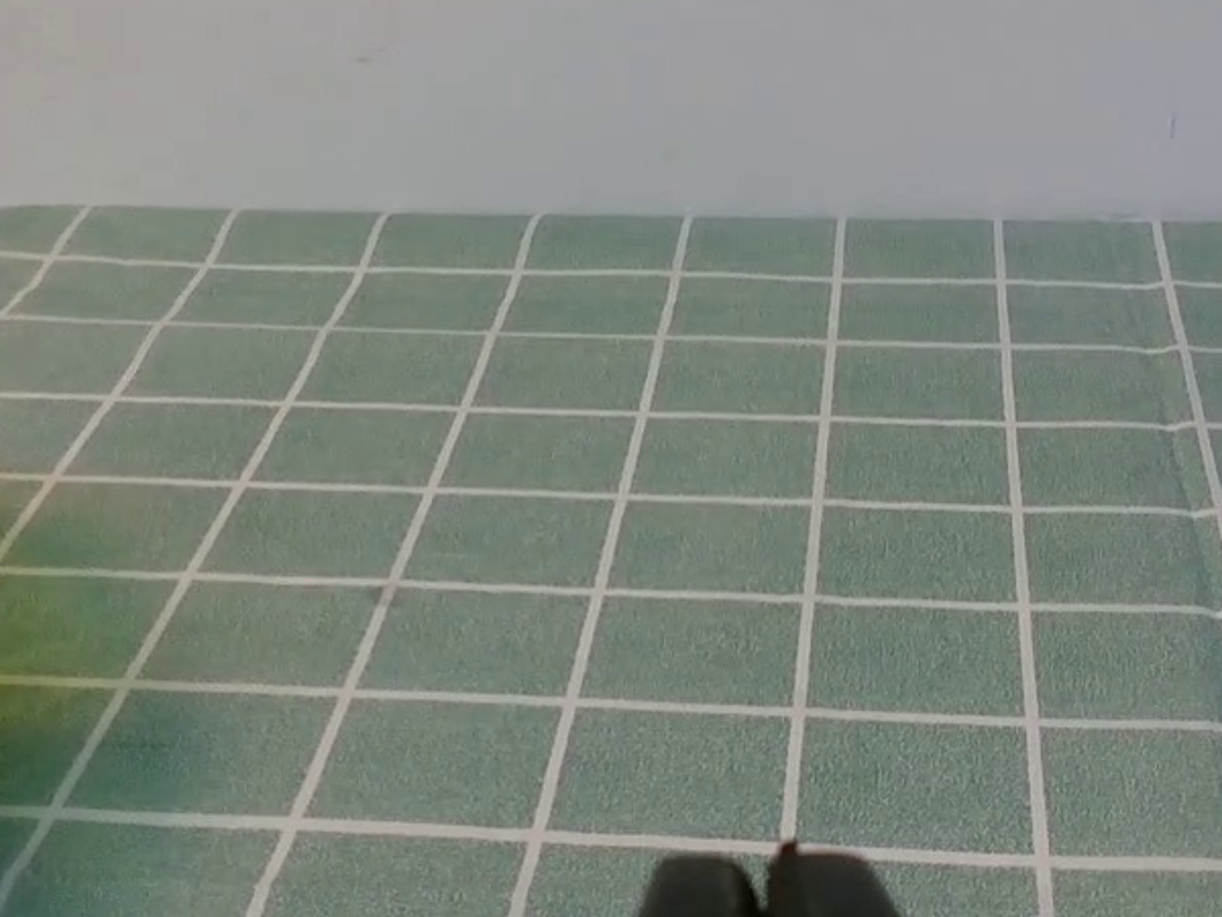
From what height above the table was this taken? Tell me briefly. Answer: The camera is 24.8 centimeters above the table.
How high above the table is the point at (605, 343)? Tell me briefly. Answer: Relative to the table, the height of the point at (605, 343) is 0.0 centimeters.
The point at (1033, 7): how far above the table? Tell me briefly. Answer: Relative to the table, the height of the point at (1033, 7) is 6.7 centimeters.
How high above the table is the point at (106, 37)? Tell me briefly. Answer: Measured up from the table, the point at (106, 37) is at 5.6 centimeters.
